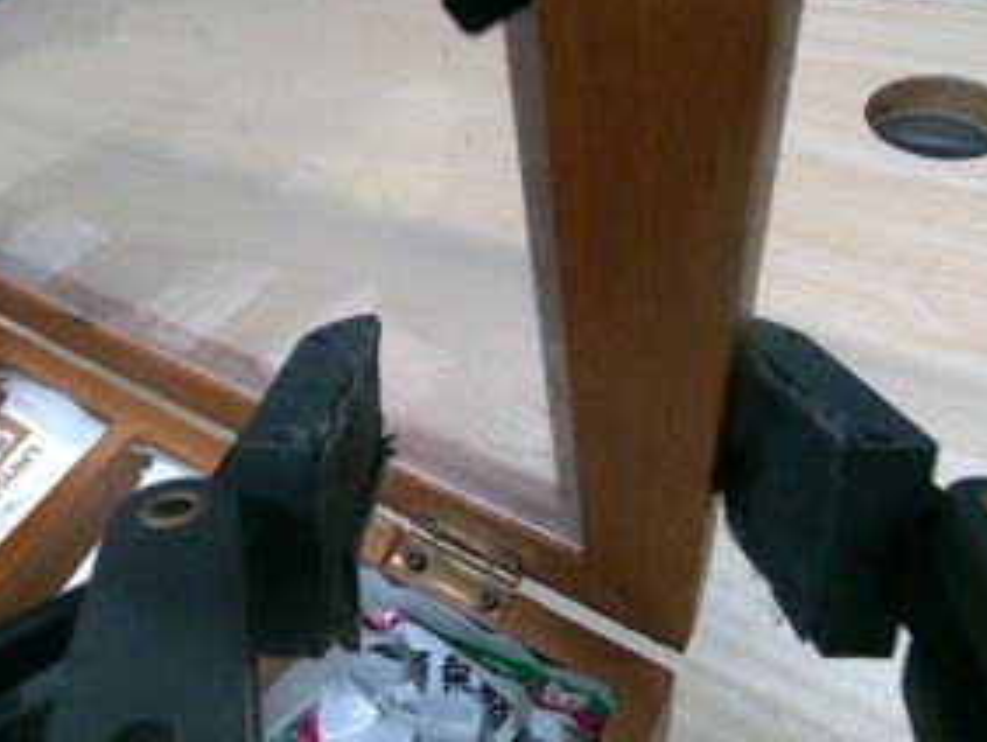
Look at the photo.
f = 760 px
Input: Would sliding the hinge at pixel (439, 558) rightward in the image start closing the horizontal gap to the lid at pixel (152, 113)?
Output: no
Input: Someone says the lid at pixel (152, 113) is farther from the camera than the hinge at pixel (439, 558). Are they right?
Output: no
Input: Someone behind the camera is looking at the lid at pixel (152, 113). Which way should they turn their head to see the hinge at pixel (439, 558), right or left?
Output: right
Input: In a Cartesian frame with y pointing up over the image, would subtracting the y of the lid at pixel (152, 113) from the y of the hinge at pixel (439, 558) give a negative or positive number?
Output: negative
